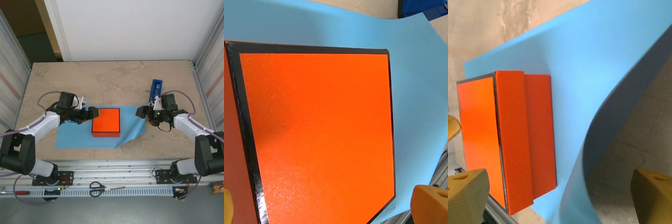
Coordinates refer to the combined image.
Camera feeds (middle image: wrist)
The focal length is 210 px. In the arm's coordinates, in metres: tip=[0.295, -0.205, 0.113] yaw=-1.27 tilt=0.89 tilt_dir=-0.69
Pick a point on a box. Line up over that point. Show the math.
Box: at (320, 131)
Spot straight below the gripper: (282, 181)
Error right in the picture ~ 0.029 m
Error up in the picture ~ 0.026 m
Picture right, in the arm's axes = (cos(yaw), sin(yaw)) = (cos(-1.27), sin(-1.27)) = (0.296, -0.955)
Picture up, in the arm's axes = (-sin(yaw), cos(yaw)) = (0.955, 0.296)
Move = error right * picture right + error up * picture up = 0.029 * (0.296, -0.955) + 0.026 * (0.955, 0.296) = (0.033, -0.020) m
Goal = tip + move = (0.295, -0.205) + (0.033, -0.020) = (0.328, -0.225) m
Distance to move = sqrt(0.033**2 + (-0.020)**2) = 0.039 m
Lined up before the move (within 0.02 m)? 0.039 >= 0.02, so no
